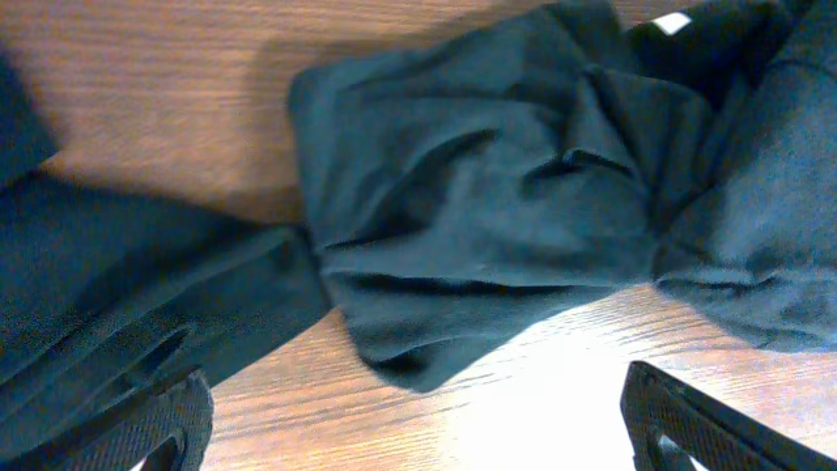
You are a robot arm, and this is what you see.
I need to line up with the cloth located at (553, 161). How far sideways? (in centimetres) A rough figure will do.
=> 7 centimeters to the right to line up with the cloth located at (553, 161).
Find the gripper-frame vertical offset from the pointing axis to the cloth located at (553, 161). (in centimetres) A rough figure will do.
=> I'd say 1 centimeter up.
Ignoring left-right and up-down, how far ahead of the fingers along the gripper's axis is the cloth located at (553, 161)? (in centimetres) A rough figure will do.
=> 14 centimeters more.
